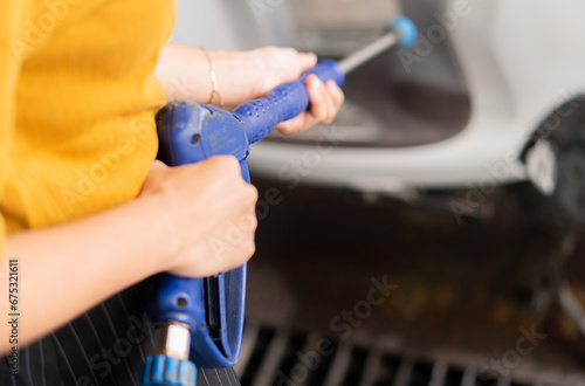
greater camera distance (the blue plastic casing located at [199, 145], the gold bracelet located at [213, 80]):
gold bracelet
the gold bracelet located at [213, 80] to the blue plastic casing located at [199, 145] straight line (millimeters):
176
